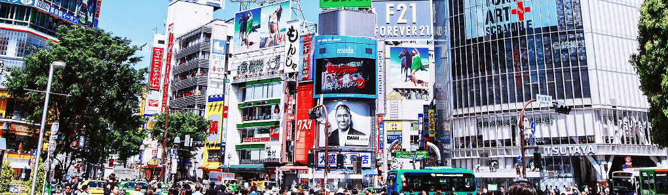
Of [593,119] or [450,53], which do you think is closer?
[593,119]

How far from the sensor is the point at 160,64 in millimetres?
74935

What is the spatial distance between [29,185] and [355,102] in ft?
134

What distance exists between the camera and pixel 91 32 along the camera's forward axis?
31469mm

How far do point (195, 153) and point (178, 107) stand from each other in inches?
409

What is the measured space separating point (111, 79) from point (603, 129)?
42.2 meters

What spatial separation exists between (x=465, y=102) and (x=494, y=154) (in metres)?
6.45

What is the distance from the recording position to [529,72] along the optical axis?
50.4 m

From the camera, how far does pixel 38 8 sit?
41986mm

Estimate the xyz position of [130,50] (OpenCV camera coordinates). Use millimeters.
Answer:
(-12682, -2919, 31534)

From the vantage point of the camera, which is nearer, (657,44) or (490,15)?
(657,44)

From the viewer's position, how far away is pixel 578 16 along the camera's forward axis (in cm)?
4952

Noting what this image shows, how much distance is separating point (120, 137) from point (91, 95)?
351 cm

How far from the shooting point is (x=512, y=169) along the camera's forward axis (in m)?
49.6

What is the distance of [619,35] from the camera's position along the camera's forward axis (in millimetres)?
50025

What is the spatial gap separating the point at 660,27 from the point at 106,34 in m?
29.3

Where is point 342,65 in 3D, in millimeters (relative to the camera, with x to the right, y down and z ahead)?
(995, -3850, 61406)

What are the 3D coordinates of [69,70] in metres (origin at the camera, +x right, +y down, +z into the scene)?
(-15.47, -1.55, 29.50)

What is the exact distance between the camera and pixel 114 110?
1226 inches

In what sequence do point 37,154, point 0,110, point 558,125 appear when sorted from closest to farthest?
point 37,154, point 0,110, point 558,125

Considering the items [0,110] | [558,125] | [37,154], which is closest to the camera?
[37,154]

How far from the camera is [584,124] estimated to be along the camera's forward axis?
47670 mm

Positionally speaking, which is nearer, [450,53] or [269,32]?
[450,53]
